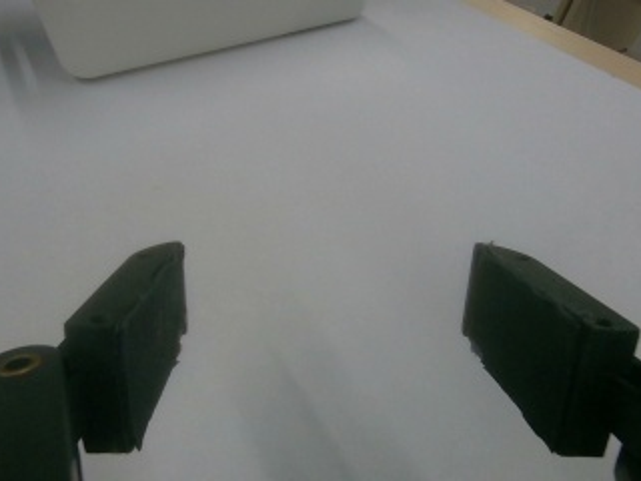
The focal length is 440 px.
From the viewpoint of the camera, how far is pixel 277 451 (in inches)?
6.14

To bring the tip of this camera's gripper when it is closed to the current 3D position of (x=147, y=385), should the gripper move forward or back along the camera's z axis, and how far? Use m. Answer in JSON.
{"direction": "back", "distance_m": 0.042}

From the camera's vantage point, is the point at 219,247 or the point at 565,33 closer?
the point at 219,247

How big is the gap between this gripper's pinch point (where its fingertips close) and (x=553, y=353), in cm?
5.5

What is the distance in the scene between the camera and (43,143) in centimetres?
25.5

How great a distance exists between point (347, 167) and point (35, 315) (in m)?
0.18

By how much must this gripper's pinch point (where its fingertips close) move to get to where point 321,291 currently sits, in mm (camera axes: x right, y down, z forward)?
(0, 17, 90)

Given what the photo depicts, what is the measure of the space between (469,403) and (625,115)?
261 millimetres

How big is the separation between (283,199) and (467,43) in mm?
252

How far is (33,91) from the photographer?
29.0 cm

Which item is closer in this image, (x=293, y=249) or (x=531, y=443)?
(x=531, y=443)

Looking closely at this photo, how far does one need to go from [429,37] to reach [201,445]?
36.7 cm

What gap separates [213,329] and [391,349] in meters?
0.08

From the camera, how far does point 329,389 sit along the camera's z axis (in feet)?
0.57

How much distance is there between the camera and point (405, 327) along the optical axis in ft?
0.64

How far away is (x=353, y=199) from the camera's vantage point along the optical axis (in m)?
0.24

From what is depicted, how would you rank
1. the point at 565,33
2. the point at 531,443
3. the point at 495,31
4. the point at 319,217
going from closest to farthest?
the point at 531,443 → the point at 319,217 → the point at 495,31 → the point at 565,33

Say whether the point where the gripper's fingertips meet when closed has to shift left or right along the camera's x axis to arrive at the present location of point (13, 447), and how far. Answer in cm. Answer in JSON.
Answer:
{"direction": "left", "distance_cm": 3.4}

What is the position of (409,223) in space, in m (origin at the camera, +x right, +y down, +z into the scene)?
(0.047, -0.009, 0.235)

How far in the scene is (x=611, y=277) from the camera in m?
0.22

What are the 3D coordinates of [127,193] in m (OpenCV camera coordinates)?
(-0.107, -0.026, 0.233)

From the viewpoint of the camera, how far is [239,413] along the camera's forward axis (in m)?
0.16

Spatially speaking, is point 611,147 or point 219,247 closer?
point 219,247

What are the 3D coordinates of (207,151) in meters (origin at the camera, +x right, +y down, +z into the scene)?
(-0.070, -0.055, 0.262)

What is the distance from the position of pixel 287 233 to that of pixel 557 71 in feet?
0.91

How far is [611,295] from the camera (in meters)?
0.21

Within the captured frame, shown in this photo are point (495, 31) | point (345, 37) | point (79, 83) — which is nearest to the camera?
point (79, 83)
